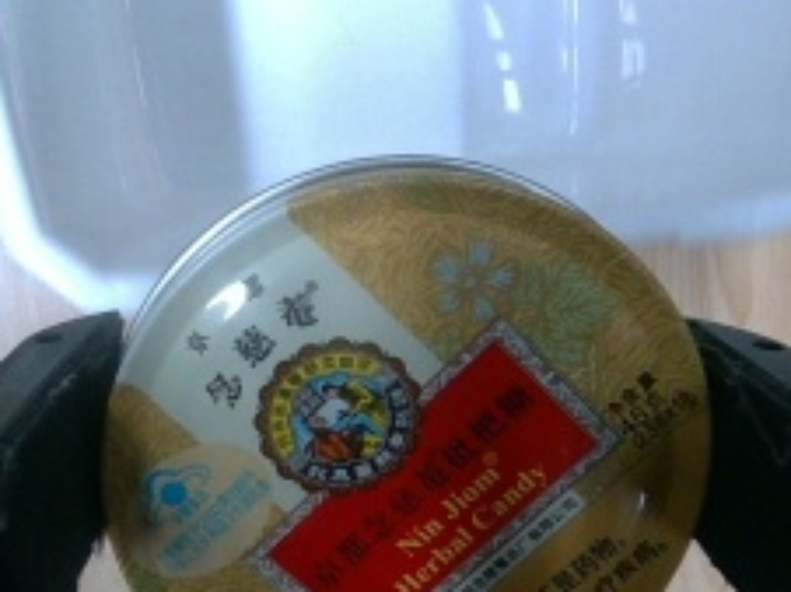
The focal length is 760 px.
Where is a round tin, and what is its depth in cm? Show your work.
Position in the image: (407, 422)
Edge pixels: (110, 444), (705, 444)
Apparent size = 705 - 110 = 595 px
Physical size ≈ 6.6 cm
Distance = focal length × physical size / apparent size = 760 × 6.6 / 595 = 8.4 cm
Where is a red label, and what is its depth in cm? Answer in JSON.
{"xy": [383, 541], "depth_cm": 8.4}
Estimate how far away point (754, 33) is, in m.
0.266
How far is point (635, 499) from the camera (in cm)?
8.5
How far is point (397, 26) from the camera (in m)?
0.251
